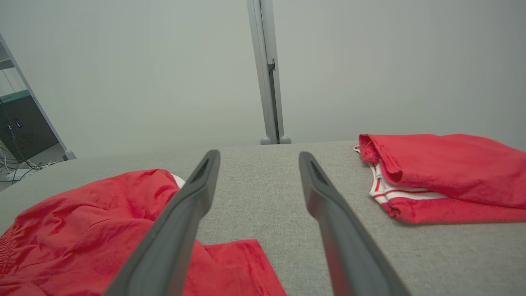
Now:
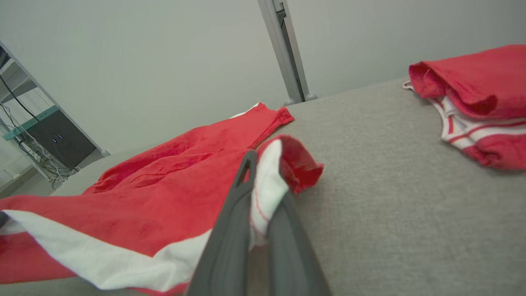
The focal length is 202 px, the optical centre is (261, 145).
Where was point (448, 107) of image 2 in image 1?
[378, 171]
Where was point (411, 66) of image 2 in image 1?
[360, 135]
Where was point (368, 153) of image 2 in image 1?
hidden
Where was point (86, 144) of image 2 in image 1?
[49, 137]
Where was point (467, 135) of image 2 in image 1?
[384, 194]
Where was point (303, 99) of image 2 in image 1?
[278, 139]
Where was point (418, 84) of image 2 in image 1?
[363, 150]
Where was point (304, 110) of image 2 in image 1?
[274, 153]
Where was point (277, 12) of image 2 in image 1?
[268, 65]
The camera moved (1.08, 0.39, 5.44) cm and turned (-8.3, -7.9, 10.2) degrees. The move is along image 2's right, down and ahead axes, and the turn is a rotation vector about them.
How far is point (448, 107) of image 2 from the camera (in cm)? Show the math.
Same point in image 1: (378, 171)
Lens distortion: too large to triangulate
Depth ~ 19.0 cm
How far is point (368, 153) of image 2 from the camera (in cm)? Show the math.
Same point in image 1: hidden, so can't triangulate
Depth ~ 19.2 cm
